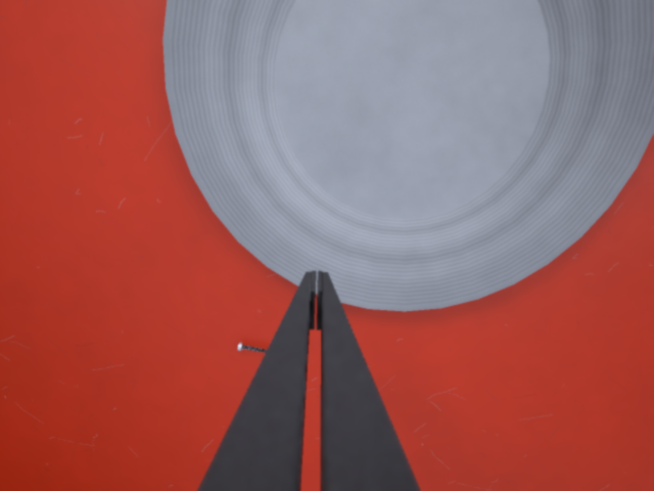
The distance from the camera to the bolt @ 250,348 is 0.250 m.
Out of the plate @ 410,133 and the spot at pixel 543,297, closest to the camera is the plate @ 410,133.
In camera coordinates, the spot at pixel 417,148 has a depth of 0.209 m.
The distance between the lens and the spot at pixel 185,463 is 0.286 m.
Relative to the camera, the spot at pixel 121,203 sits at a depth of 0.225 m.
The distance between the lens and the spot at pixel 364,23 is 0.191 m.
The actual distance between the plate @ 410,133 and the bolt @ 250,348 is close to 0.172 m.
